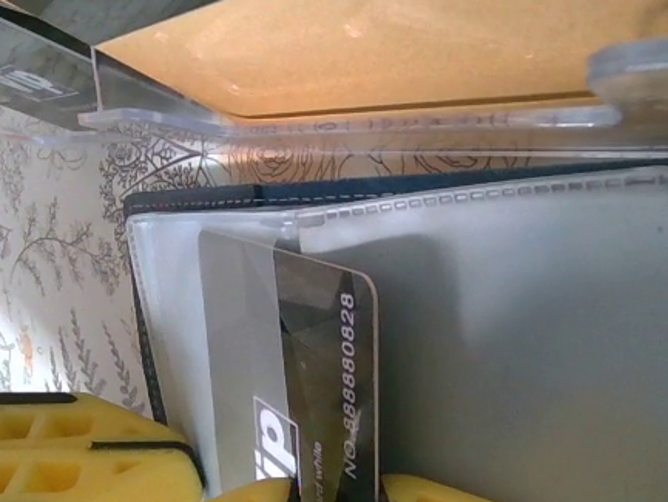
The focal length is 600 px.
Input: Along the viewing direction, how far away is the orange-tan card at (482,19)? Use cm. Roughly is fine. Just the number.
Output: 5
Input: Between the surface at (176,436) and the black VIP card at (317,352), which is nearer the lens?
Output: black VIP card at (317,352)
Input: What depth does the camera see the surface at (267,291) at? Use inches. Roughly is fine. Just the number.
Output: 4
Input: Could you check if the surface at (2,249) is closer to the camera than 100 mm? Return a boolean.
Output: false
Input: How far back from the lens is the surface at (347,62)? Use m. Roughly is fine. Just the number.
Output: 0.07
